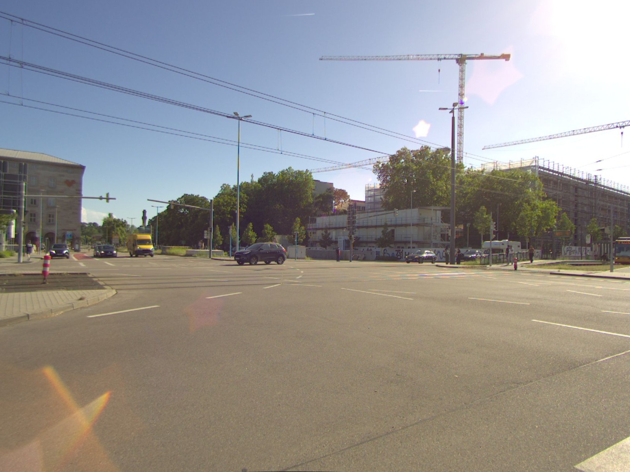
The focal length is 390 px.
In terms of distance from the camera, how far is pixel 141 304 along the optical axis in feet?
24.7

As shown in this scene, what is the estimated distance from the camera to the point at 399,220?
68.8 m

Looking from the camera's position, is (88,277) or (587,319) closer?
(587,319)

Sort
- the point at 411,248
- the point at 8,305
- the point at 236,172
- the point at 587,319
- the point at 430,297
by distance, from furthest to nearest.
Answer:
the point at 411,248, the point at 236,172, the point at 430,297, the point at 587,319, the point at 8,305

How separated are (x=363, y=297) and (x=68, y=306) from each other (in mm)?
6541

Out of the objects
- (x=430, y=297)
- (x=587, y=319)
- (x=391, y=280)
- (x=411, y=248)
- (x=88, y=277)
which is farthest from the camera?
(x=411, y=248)

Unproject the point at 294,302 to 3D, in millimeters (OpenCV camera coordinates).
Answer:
(-459, 1413, 8530)

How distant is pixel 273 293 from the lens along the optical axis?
1000 cm

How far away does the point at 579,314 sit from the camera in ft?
28.1

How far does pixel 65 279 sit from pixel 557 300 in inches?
572

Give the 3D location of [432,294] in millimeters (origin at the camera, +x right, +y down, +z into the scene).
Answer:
(3327, 1592, 11171)

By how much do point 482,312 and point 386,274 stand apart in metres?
9.35

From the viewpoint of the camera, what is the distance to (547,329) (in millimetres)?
6979

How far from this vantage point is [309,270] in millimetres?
19112

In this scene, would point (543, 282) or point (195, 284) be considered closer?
point (195, 284)

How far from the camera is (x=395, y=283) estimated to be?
13791 mm

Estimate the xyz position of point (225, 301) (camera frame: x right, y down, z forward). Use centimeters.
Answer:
(-193, 137, 826)

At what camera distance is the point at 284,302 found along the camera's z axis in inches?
340

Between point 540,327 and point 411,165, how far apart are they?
71.1 m

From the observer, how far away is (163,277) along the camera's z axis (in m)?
13.6

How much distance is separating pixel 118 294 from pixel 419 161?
77.3 meters

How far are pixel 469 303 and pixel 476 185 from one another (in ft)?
258

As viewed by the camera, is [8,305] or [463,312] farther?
[463,312]
